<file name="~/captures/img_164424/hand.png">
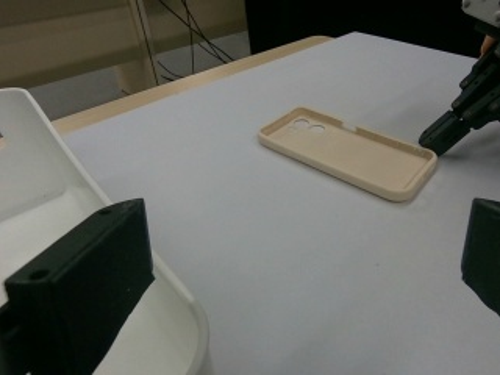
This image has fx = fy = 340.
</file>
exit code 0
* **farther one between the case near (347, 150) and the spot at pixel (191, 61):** spot at pixel (191, 61)
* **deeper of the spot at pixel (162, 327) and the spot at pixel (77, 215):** spot at pixel (77, 215)
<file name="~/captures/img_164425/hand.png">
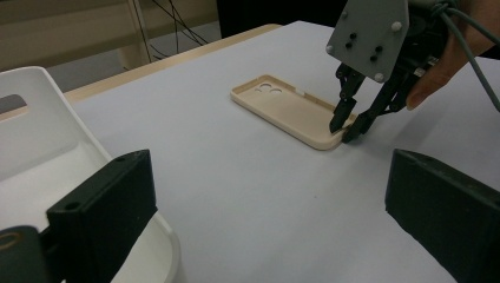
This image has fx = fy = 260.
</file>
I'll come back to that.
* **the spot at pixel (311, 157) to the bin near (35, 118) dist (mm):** 289
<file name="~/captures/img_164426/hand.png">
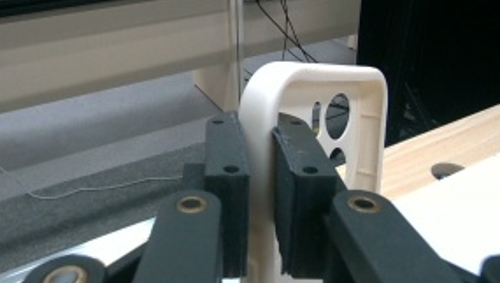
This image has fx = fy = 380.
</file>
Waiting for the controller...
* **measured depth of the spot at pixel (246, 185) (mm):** 81
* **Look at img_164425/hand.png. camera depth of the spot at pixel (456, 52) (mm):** 198
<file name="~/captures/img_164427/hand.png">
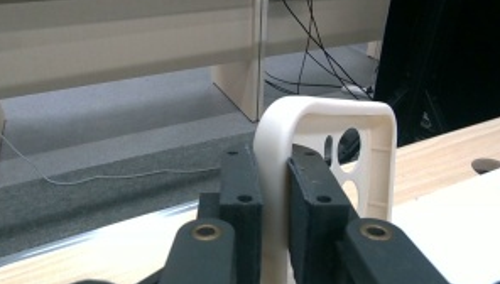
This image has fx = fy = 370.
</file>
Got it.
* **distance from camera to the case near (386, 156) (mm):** 170
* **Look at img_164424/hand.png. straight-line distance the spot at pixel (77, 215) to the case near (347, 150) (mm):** 253
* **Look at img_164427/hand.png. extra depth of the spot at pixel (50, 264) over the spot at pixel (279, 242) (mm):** 213
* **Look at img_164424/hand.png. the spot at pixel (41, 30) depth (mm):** 1376
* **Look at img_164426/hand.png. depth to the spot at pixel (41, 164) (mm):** 1592
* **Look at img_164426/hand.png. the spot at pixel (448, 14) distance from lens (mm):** 1285
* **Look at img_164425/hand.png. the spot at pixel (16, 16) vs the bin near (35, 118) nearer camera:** bin near (35, 118)
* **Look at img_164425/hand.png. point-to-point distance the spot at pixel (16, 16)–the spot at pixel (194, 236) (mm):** 1552
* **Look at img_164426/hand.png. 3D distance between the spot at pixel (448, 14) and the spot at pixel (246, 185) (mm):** 1437
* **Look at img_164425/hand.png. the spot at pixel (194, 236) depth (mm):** 204
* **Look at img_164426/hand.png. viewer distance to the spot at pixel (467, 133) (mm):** 584
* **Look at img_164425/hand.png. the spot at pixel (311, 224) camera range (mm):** 211
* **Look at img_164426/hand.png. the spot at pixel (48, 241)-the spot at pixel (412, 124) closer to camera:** spot at pixel (48, 241)
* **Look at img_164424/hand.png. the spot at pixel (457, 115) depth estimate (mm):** 300
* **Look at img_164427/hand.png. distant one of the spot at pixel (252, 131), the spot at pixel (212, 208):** spot at pixel (252, 131)
